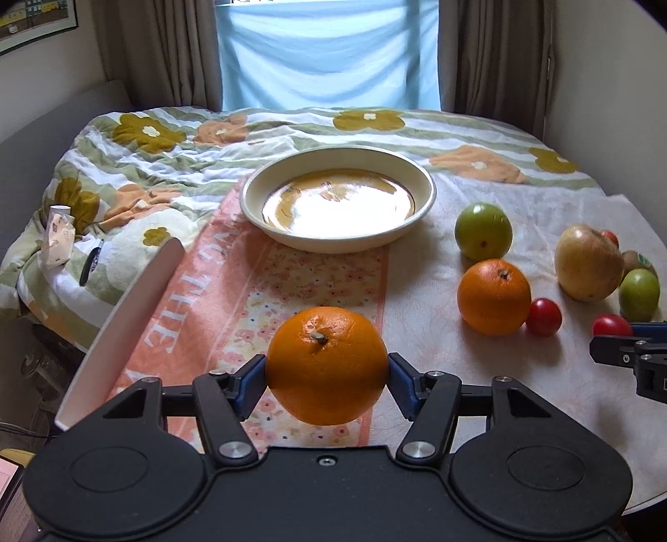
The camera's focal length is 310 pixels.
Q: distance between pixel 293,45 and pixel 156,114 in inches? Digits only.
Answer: 29.4
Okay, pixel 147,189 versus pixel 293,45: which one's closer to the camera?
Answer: pixel 147,189
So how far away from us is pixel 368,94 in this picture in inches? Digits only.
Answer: 53.4
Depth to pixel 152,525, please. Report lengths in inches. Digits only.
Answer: 1.4
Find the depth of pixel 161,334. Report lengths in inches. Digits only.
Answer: 8.6
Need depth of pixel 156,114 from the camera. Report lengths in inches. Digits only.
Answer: 42.4
